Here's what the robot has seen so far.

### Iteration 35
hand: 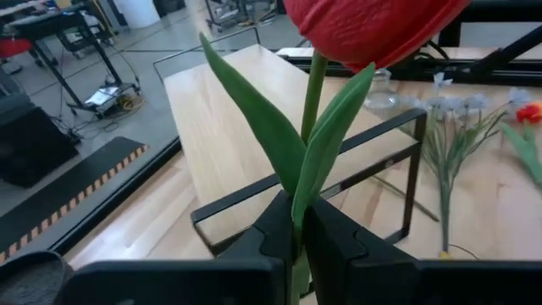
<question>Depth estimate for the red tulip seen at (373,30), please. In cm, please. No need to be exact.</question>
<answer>8</answer>
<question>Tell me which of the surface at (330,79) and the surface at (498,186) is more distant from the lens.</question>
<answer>surface at (330,79)</answer>
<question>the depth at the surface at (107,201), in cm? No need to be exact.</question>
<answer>49</answer>

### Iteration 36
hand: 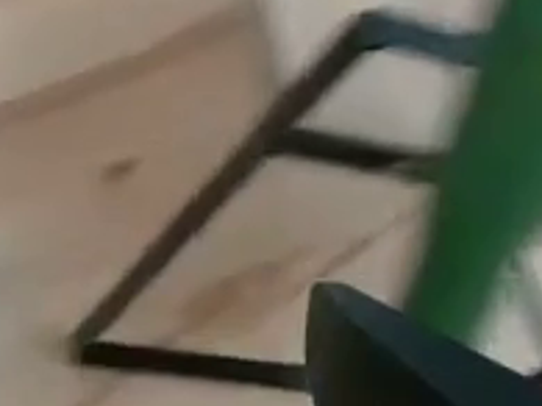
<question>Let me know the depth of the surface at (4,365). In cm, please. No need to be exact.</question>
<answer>33</answer>
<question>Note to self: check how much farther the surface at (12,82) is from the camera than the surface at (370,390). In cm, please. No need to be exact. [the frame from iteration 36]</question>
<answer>30</answer>
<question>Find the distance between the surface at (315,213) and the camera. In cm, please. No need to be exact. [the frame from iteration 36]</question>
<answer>46</answer>

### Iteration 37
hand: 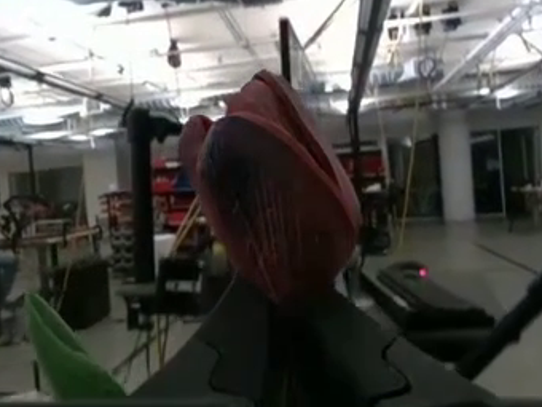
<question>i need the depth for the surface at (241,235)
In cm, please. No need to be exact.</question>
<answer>9</answer>
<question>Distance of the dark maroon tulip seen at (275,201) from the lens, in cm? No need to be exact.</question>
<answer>9</answer>
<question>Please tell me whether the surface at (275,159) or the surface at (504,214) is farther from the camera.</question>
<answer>surface at (504,214)</answer>
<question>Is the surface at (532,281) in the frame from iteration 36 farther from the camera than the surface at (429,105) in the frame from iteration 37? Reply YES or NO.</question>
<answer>NO</answer>
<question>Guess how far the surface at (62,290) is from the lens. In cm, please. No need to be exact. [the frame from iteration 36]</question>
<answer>36</answer>

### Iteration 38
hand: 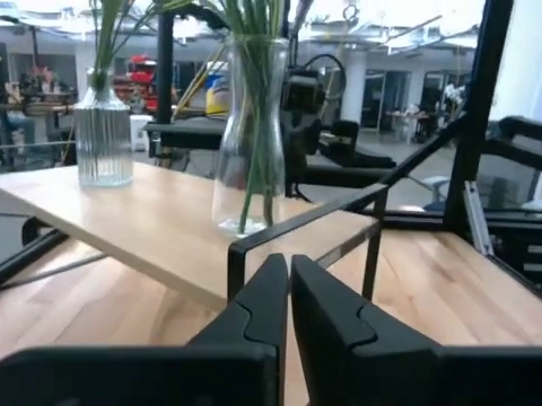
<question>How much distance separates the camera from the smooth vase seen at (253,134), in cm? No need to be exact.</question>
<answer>28</answer>
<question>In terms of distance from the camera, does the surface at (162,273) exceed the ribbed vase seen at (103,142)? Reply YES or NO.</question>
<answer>NO</answer>
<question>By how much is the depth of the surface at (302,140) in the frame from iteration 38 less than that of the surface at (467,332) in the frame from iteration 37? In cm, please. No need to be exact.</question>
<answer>43</answer>
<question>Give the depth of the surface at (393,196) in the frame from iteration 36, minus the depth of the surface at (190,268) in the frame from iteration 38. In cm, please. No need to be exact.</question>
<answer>26</answer>
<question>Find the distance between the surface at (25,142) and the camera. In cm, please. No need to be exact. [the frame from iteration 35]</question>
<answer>251</answer>
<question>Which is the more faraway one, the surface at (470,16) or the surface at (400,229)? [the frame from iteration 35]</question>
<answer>surface at (470,16)</answer>
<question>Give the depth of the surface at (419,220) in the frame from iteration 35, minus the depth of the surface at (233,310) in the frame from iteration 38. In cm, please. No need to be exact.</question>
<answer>29</answer>
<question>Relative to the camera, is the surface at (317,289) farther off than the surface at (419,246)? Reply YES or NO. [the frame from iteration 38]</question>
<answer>NO</answer>
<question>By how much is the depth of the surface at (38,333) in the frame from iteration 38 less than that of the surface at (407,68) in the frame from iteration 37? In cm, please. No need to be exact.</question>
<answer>394</answer>
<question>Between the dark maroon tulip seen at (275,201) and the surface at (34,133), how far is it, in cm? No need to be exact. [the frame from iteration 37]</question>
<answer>458</answer>
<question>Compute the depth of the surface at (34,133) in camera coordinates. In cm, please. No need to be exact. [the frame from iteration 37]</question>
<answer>417</answer>
